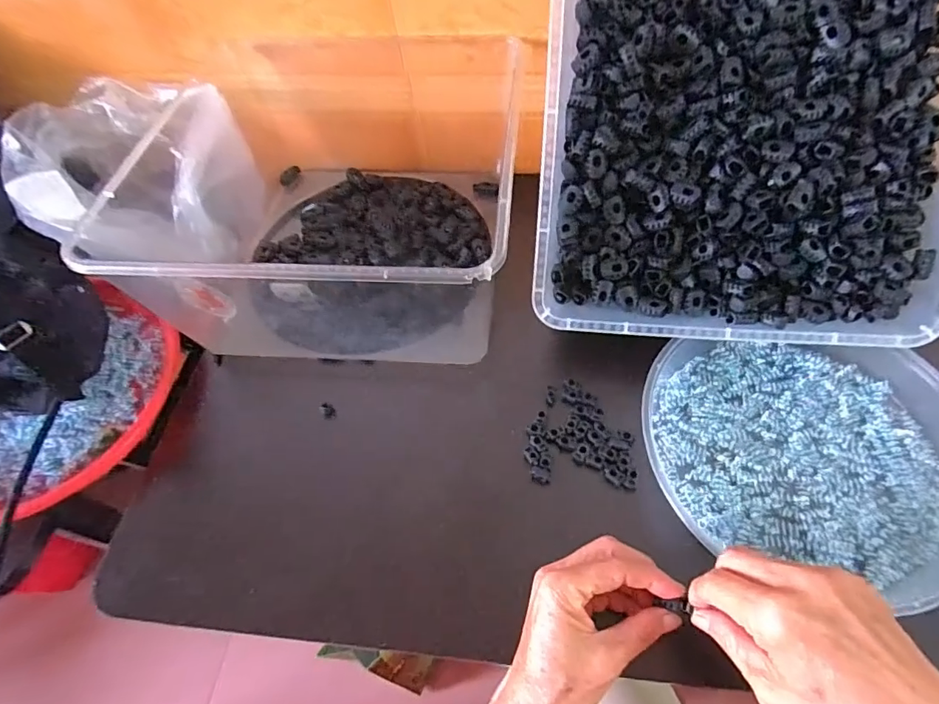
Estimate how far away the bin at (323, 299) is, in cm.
46.0
